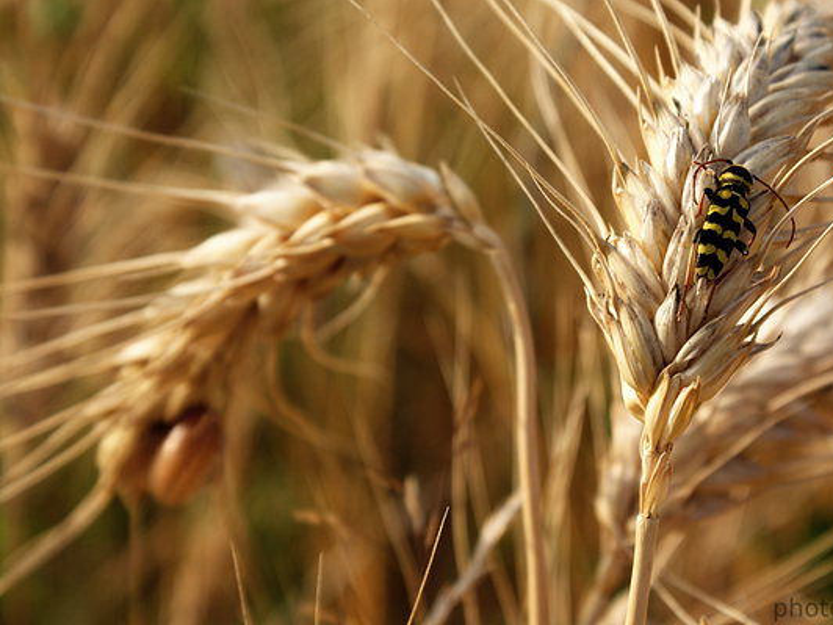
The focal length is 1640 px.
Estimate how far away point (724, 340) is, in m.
0.161
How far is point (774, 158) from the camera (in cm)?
17.1
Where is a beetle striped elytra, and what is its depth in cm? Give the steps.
Location: (727, 218)
Edge pixels: (708, 279), (744, 166)
Apparent span = √((744 − 708)² + (279 − 166)²) = 119 px
Actual span ≈ 1.1 cm
Distance = focal length × actual span / apparent span = 1640 × 1.1 / 119 = 15.2 cm
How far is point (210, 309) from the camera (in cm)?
20.4
